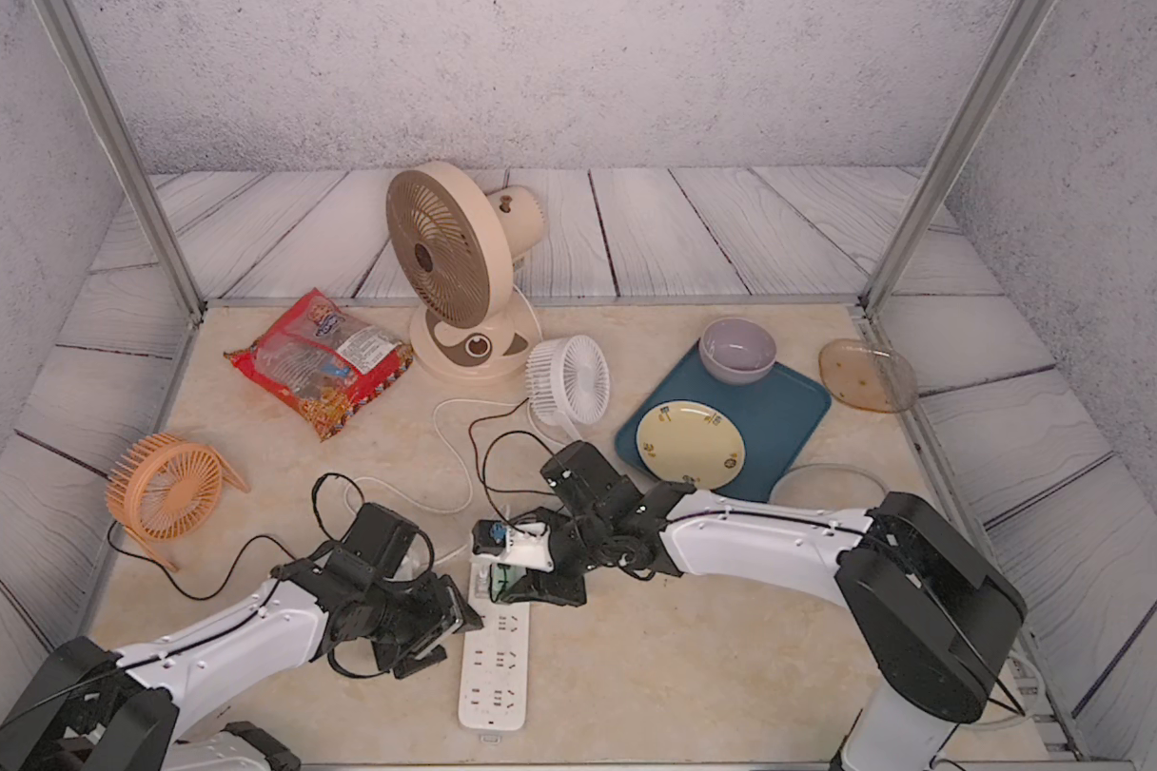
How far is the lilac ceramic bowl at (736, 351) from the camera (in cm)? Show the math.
Actual span ≈ 12.1 cm
Endpoints: (696, 351), (776, 351)
Span in pixels = 776 - 696 = 80 px
Focal length ≈ 720 px
Depth = focal length · actual span / span in pixels = 720 · 12.1 / 80 = 108.9 cm
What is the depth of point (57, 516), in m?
0.891
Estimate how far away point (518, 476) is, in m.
1.013
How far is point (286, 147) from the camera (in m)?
1.048
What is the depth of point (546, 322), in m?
1.204
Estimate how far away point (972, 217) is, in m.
1.021
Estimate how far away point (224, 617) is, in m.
0.549
